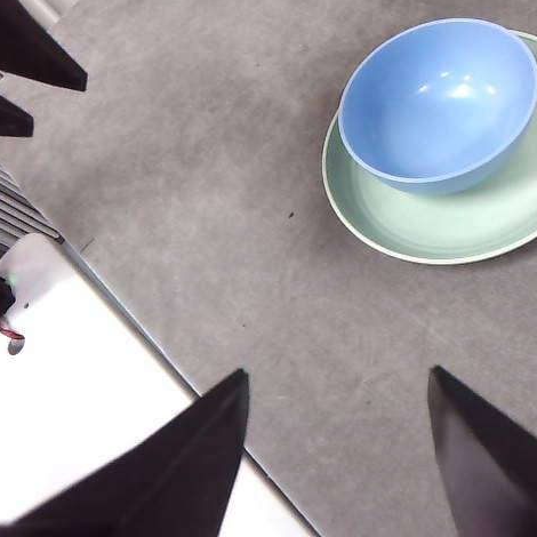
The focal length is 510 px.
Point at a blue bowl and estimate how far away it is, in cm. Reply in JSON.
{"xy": [437, 107], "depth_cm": 40.5}
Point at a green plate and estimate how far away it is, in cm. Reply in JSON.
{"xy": [478, 223], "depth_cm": 36.5}
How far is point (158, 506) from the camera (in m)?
0.075
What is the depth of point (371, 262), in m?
0.387
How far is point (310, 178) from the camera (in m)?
0.436
